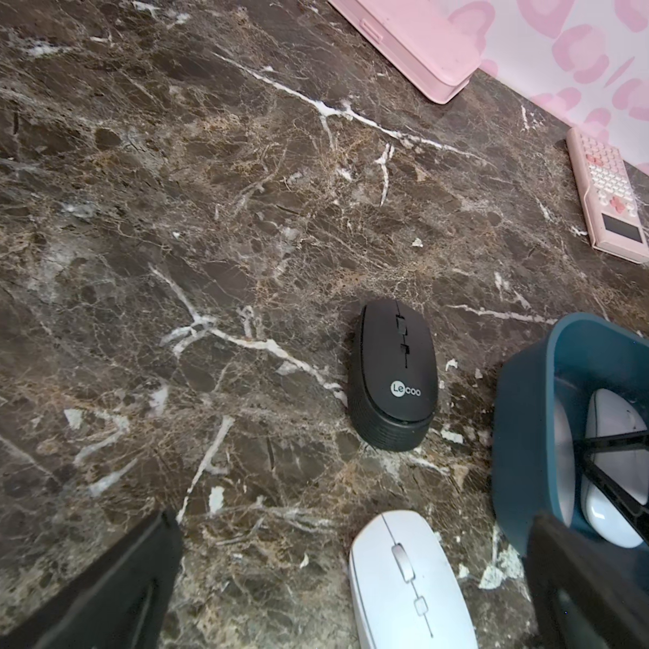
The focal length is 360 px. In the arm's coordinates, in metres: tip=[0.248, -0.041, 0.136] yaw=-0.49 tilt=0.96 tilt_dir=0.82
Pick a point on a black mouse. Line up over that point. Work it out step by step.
Black mouse: at (392, 372)
Spot straight below the gripper: (270, 518)
Offset right in the image: about 0.063 m
Offset up in the image: about 0.077 m
Image right, in the arm's axes = (cos(yaw), sin(yaw)) = (cos(-0.49), sin(-0.49)) = (0.882, -0.471)
Image up, in the arm's axes = (-sin(yaw), cos(yaw)) = (0.471, 0.882)
Move = offset right * image right + offset up * image up = 0.063 * (0.882, -0.471) + 0.077 * (0.471, 0.882) = (0.092, 0.038) m
Goal = tip + move = (0.248, -0.041) + (0.092, 0.038) = (0.340, -0.003) m
Distance to move = sqrt(0.092^2 + 0.038^2) = 0.100 m
Lined up before moving (within 0.02 m)? 0.100 >= 0.02, so no
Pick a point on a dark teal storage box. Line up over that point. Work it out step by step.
Dark teal storage box: at (590, 355)
Spot straight below the gripper: (270, 518)
Offset right in the image: about 0.230 m
Offset up in the image: about 0.106 m
Image right, in the arm's axes = (cos(yaw), sin(yaw)) = (cos(-0.49), sin(-0.49)) = (0.882, -0.471)
Image up, in the arm's axes = (-sin(yaw), cos(yaw)) = (0.471, 0.882)
Move = offset right * image right + offset up * image up = 0.230 * (0.882, -0.471) + 0.106 * (0.471, 0.882) = (0.253, -0.015) m
Goal = tip + move = (0.248, -0.041) + (0.253, -0.015) = (0.501, -0.056) m
Distance to move = sqrt(0.253^2 + (-0.015)^2) = 0.253 m
Lined up before moving (within 0.02 m)? 0.253 >= 0.02, so no
